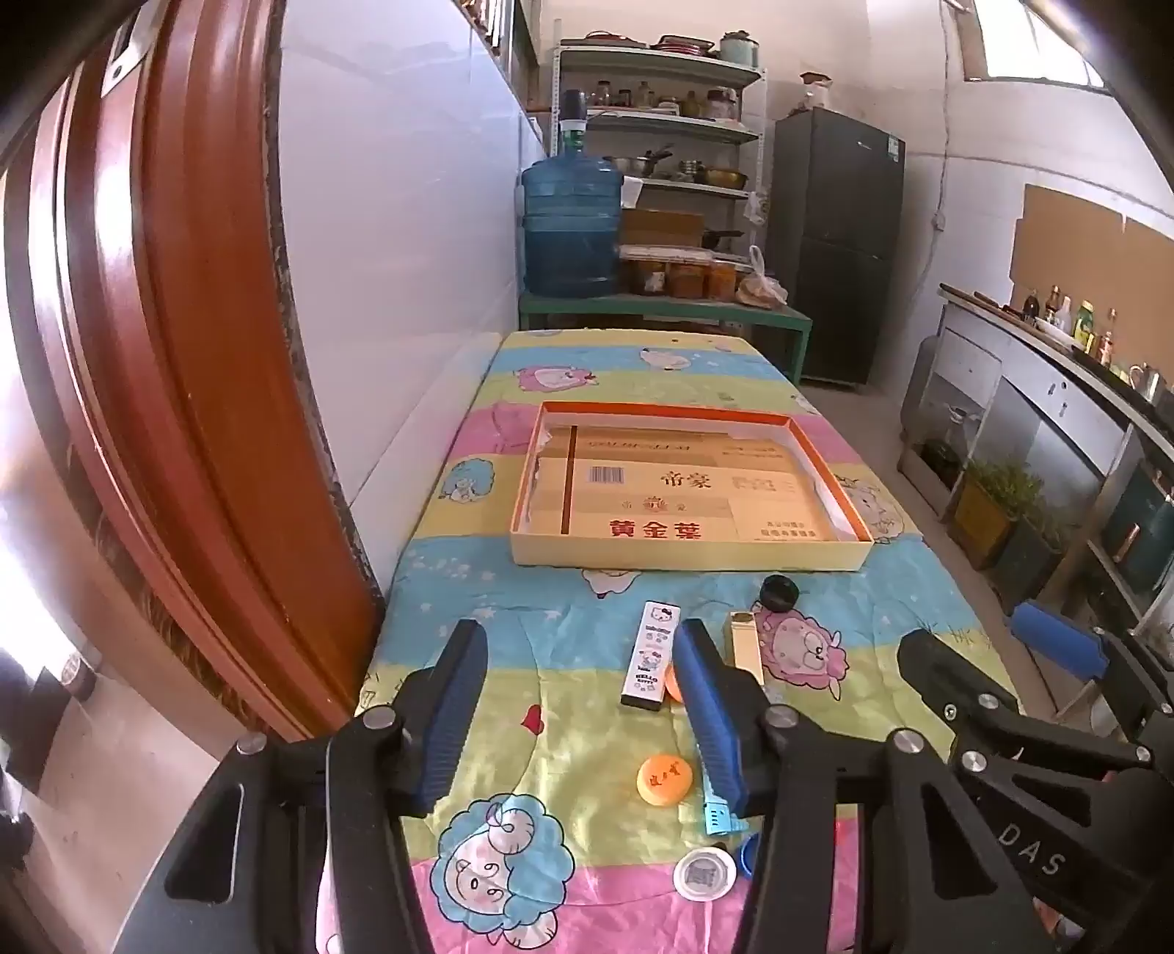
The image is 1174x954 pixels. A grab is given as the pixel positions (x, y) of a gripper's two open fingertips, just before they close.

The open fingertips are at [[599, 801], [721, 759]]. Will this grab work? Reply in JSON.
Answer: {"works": false, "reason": "blocked"}

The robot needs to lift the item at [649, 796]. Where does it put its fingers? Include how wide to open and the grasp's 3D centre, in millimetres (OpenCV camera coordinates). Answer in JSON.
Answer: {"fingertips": [[641, 835], [681, 731]], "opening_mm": 68, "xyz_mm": [45, 147, 214]}

